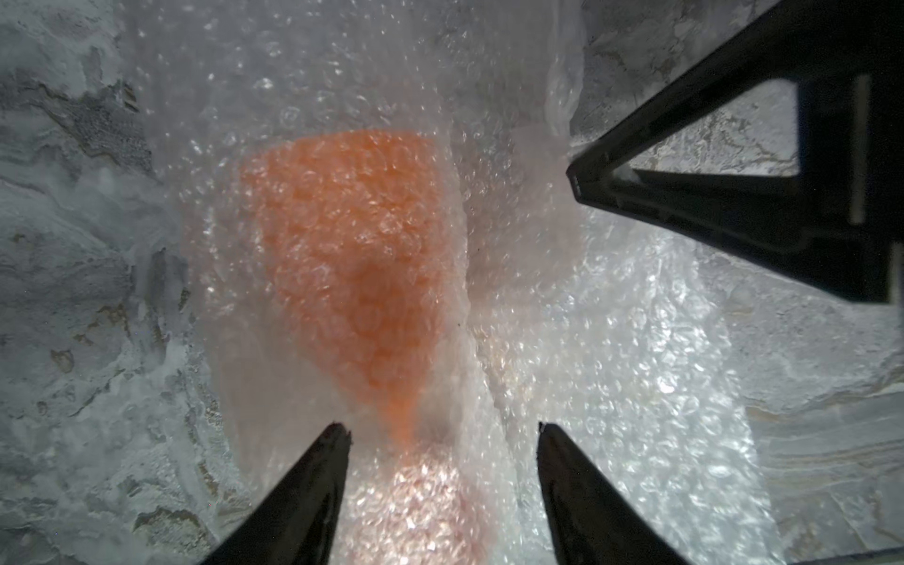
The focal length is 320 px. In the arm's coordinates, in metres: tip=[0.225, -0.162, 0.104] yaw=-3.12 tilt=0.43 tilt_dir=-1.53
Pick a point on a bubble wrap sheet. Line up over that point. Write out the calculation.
Bubble wrap sheet: pixel (544, 307)
Where the gripper would land: (447, 351)
Error right in the image ~ 0.059 m
Error up in the image ~ 0.026 m
Image right, in the arm's axes = (cos(yaw), sin(yaw)) = (cos(-3.12), sin(-3.12)) = (-1.000, -0.022)
Image up, in the arm's axes = (-sin(yaw), cos(yaw)) = (0.022, -1.000)
Move = error right * image right + error up * image up = 0.059 * (-1.000, -0.022) + 0.026 * (0.022, -1.000) = (-0.058, -0.027) m
Target = tip + move = (0.225, -0.162) + (-0.058, -0.027) = (0.167, -0.189) m
Distance to move = sqrt((-0.058)**2 + (-0.027)**2) = 0.064 m
Already lined up (within 0.02 m)? 0.064 >= 0.02, so no
